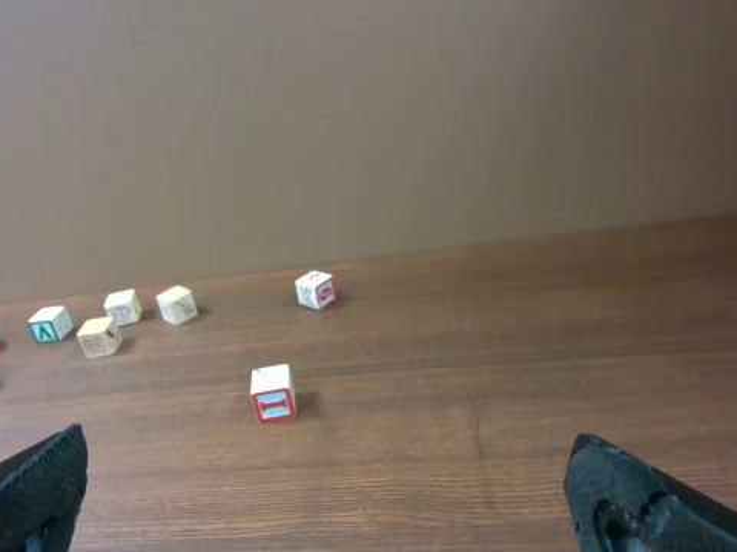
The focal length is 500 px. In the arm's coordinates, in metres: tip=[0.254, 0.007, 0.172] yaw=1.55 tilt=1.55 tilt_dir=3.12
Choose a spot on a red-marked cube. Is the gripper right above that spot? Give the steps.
Red-marked cube: at (272, 382)
Going straight down, the gripper lands: below the picture
Error right in the picture ≈ -0.067 m
Error up in the picture ≈ 0.240 m
Picture right, in the arm's axes = (cos(yaw), sin(yaw)) = (cos(1.55), sin(1.55)) = (0.021, 1.000)
Picture up, in the arm's axes = (-sin(yaw), cos(yaw)) = (-1.000, 0.021)
Move = error right × picture right + error up × picture up = -0.067 × (0.021, 1.000) + 0.240 × (-1.000, 0.021) = (-0.241, -0.062) m
Goal = tip + move = (0.254, 0.007) + (-0.241, -0.062) = (0.013, -0.055) m
Length of the move = √((-0.241)² + (-0.062)²) = 0.249 m
Lined up (within 0.02 m)? 0.249 ≥ 0.02, so no
